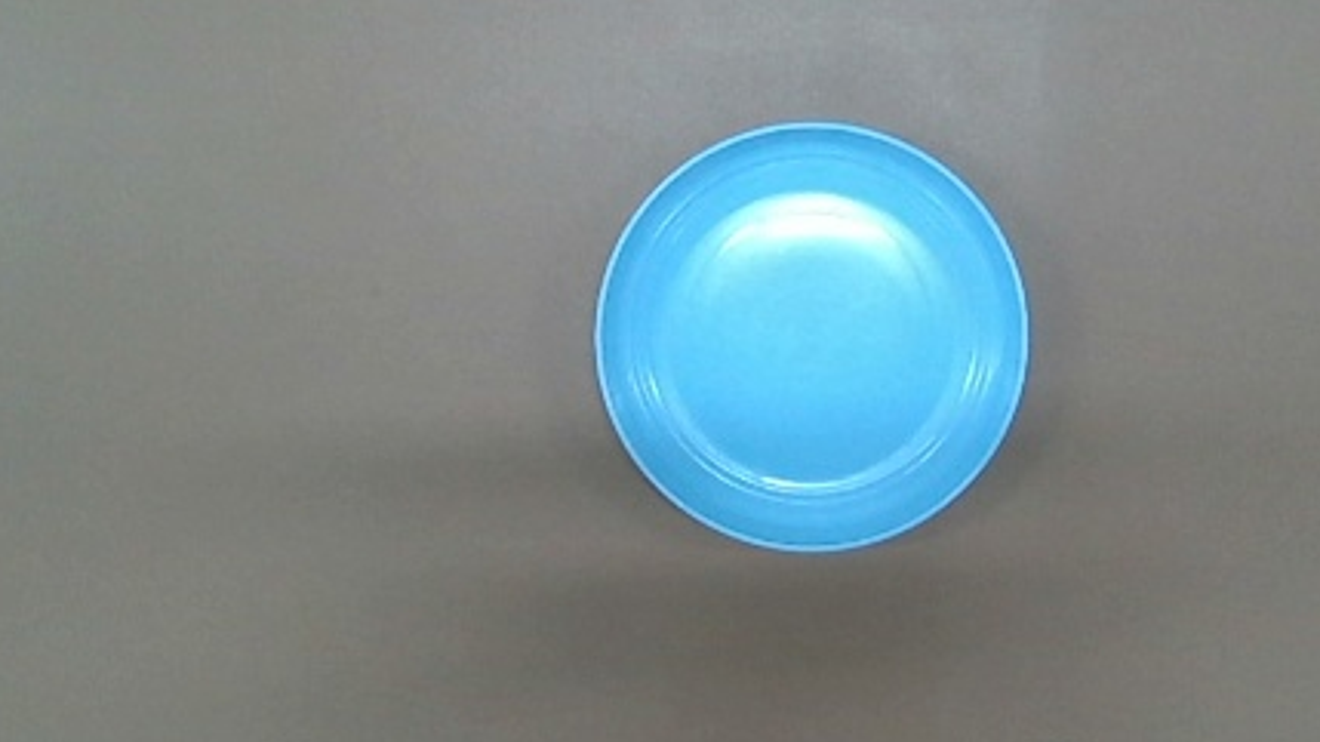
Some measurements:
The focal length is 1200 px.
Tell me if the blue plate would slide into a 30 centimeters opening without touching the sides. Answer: Yes.
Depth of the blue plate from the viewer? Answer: Approximately 56.4 centimeters.
